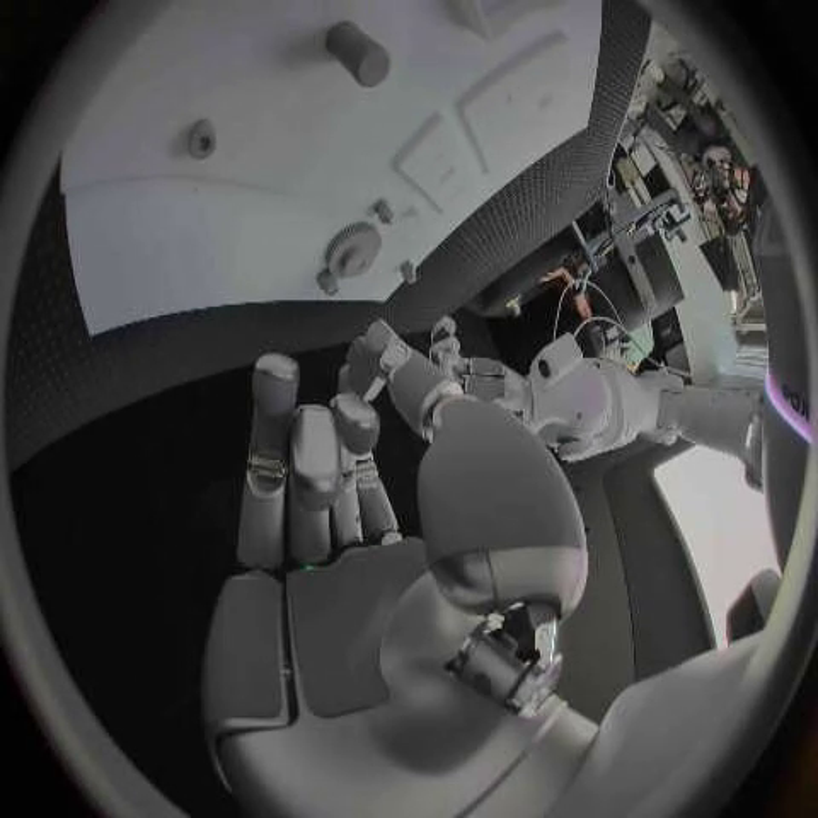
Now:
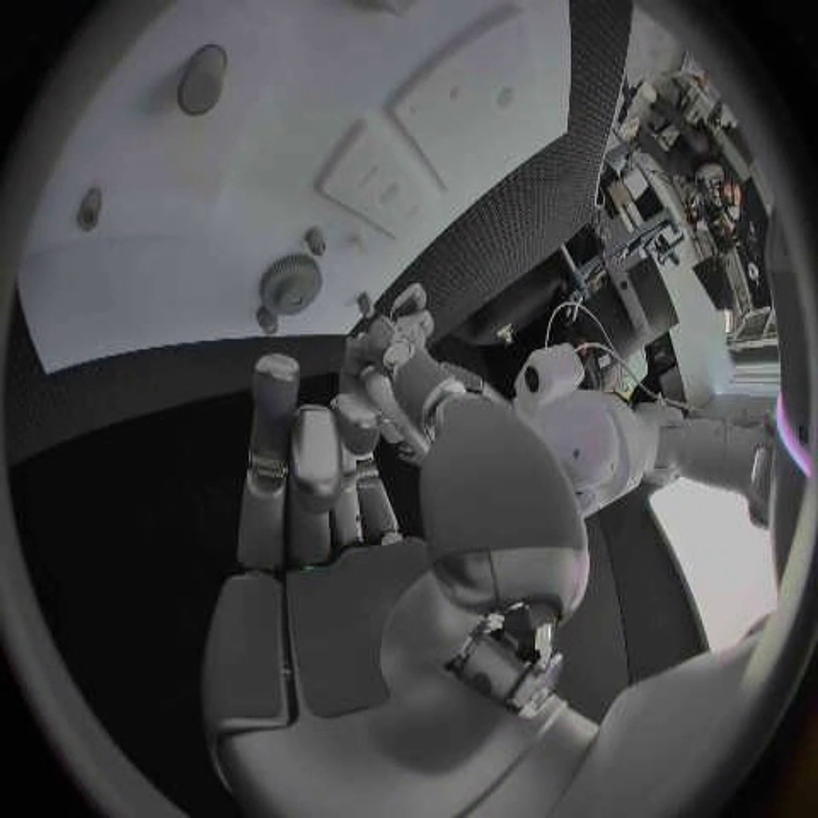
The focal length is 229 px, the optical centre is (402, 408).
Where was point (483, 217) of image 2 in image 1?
[510, 197]
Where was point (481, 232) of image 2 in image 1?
[507, 210]
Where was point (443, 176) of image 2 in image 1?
[487, 163]
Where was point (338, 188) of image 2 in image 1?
[410, 167]
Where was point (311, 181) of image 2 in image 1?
[390, 159]
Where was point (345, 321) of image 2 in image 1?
[386, 288]
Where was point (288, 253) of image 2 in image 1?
[357, 220]
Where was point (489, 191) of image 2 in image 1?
[519, 175]
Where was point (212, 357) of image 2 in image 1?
[266, 320]
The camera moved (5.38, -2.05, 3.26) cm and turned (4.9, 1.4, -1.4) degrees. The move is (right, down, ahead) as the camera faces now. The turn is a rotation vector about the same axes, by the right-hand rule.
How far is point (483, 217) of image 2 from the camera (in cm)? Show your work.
Match in image 1: (510, 197)
Lens distortion: too large to triangulate
Estimated depth ≈ 25.7 cm
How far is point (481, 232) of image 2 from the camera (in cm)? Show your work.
Match in image 1: (507, 210)
Lens distortion: too large to triangulate
Estimated depth ≈ 28.9 cm
